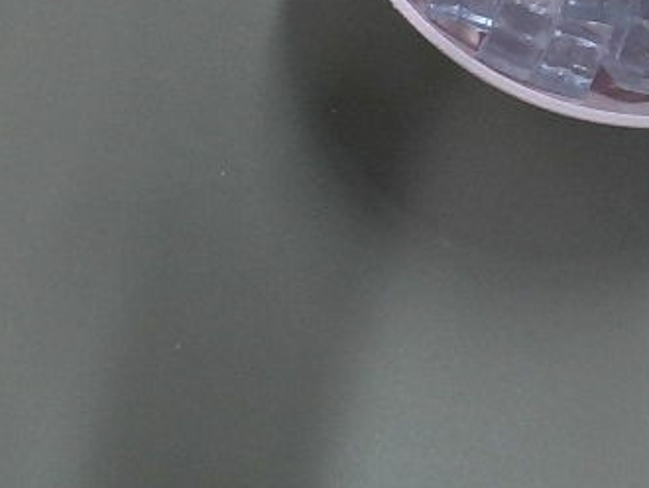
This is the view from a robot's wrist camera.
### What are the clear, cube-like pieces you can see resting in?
They are in a round container with a pale pink rim.

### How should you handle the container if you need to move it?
Grip it gently by the side and keep it level so that nothing inside spills out.

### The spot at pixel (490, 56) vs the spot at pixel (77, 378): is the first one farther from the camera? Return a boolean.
false

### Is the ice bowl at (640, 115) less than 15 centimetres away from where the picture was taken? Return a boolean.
false

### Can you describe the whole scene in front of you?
I see a mostly empty, plain grey surface with soft, dark shadows across it. In the top right corner, part of a round, pale pink container holding clear, cube-like pieces comes into view.

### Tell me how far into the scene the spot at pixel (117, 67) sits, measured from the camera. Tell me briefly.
Roughly 35.1 centimetres.

